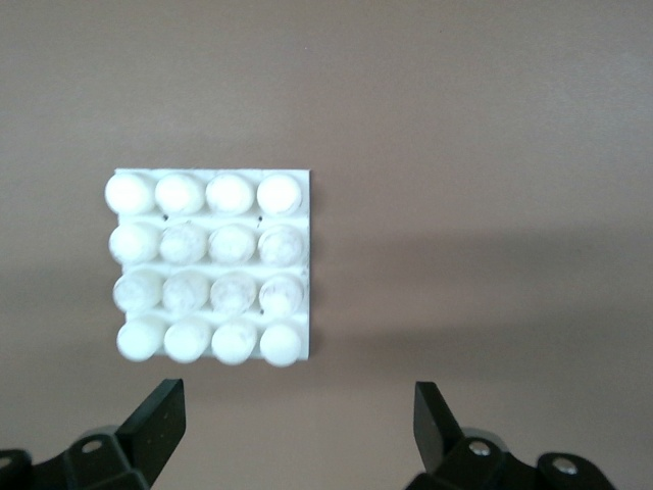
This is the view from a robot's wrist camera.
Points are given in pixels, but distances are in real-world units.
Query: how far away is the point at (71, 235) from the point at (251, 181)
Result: 5.3in
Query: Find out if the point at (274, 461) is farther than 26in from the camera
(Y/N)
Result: N
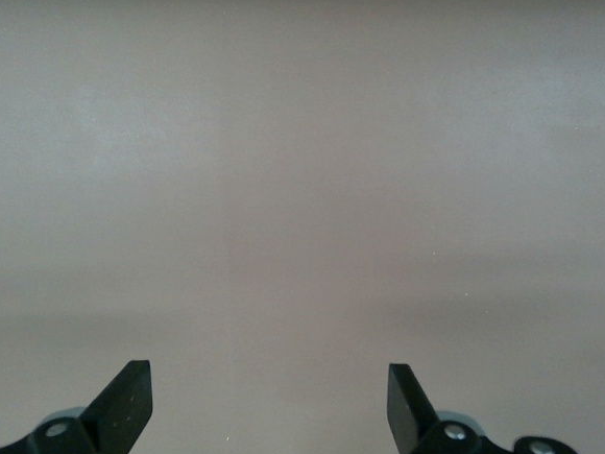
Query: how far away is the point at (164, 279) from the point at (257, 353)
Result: 7.0in
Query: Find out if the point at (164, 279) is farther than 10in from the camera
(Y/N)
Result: Y
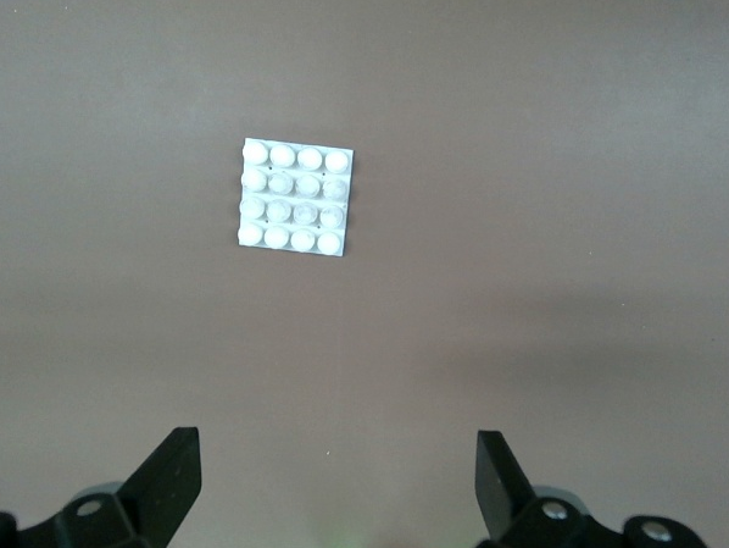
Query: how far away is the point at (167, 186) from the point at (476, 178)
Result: 14.7in
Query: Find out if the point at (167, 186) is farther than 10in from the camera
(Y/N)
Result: Y
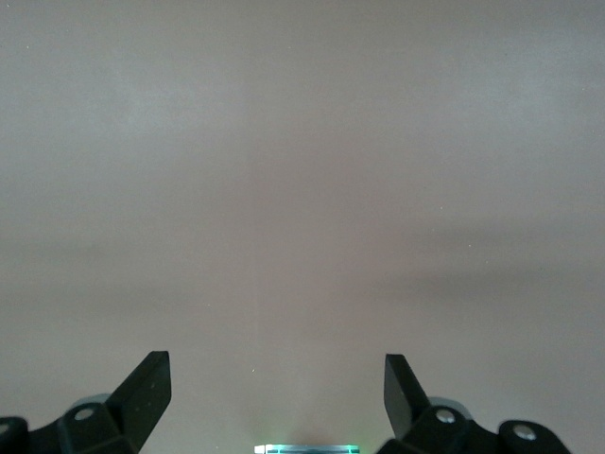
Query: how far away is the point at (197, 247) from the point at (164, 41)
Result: 12.5in
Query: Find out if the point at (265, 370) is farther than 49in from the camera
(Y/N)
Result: N
